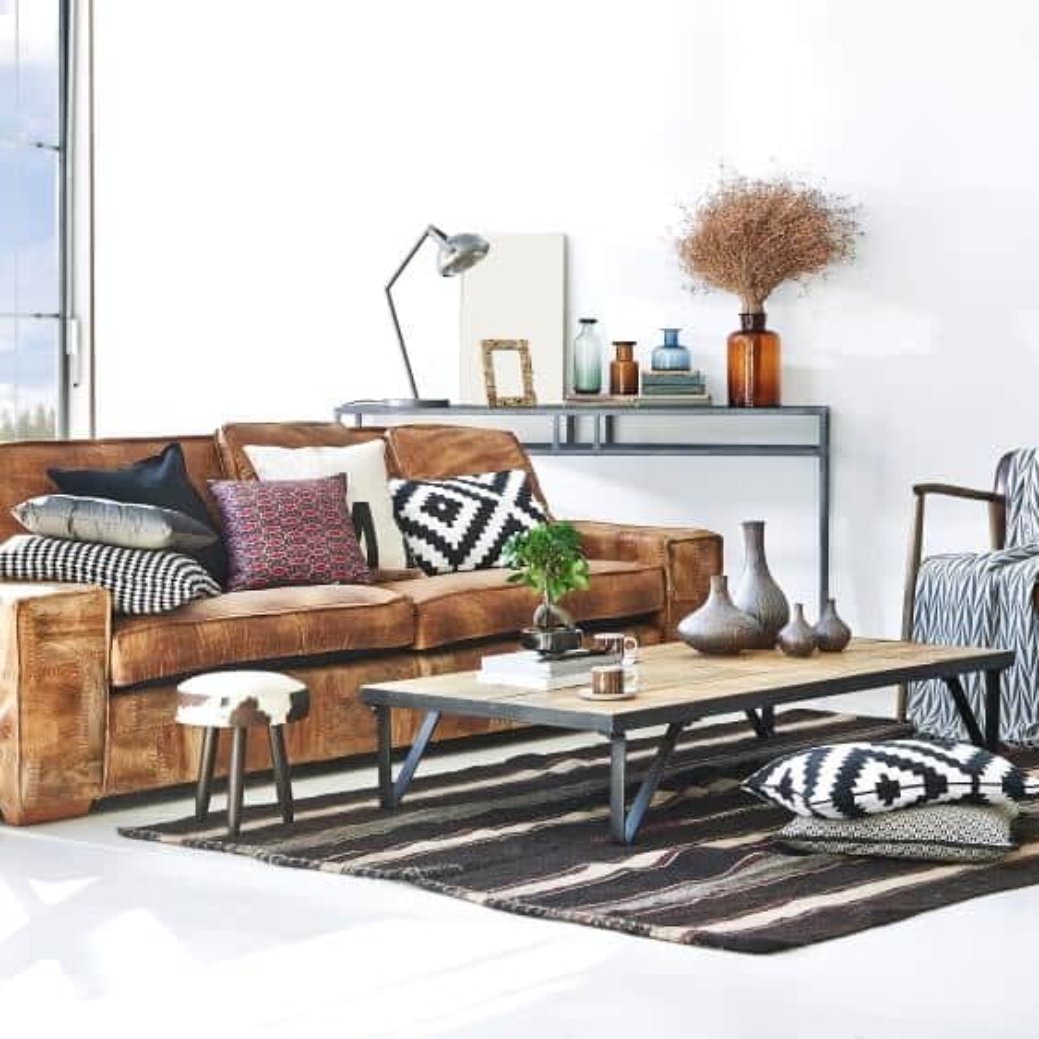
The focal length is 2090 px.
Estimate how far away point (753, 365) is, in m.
6.91
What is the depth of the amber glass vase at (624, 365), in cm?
702.3
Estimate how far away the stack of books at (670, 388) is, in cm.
691.0
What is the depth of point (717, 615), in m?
4.83
